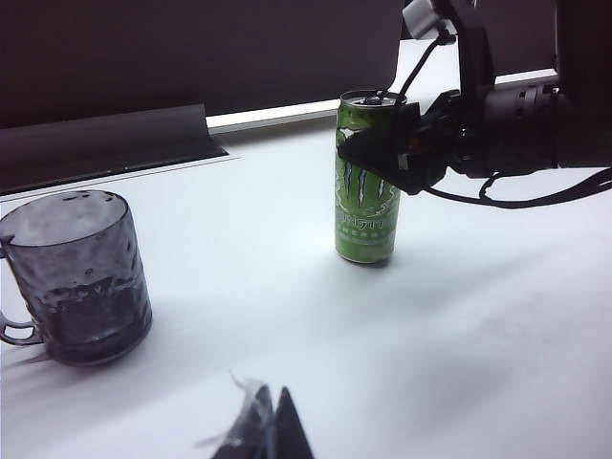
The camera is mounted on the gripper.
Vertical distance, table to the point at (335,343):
0.0 cm
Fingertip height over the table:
15.0 cm
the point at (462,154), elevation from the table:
12.5 cm
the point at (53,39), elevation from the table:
15.5 cm
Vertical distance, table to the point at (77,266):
8.0 cm
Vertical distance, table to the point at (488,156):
12.6 cm
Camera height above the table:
23.1 cm
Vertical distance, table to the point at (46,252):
9.3 cm
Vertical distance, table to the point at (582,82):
17.8 cm
